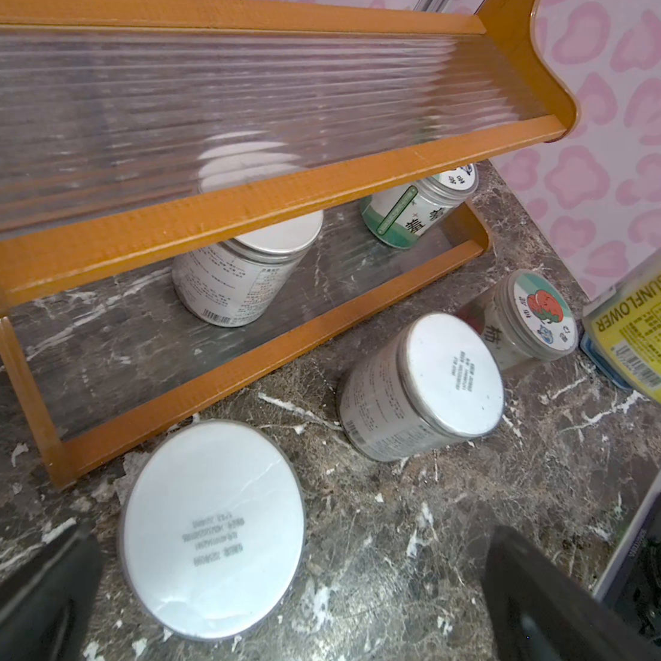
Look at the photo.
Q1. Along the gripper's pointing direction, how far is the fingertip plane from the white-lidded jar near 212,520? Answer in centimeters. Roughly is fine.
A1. 6

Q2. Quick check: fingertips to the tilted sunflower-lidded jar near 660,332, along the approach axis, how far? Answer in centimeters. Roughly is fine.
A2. 15

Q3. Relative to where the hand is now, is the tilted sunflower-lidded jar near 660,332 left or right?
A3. right

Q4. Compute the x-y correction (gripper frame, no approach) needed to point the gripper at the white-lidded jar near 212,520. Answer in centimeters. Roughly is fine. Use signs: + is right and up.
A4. [-3, -7]

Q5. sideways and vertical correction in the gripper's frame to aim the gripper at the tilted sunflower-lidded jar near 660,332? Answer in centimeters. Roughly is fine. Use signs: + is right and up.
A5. [22, -3]

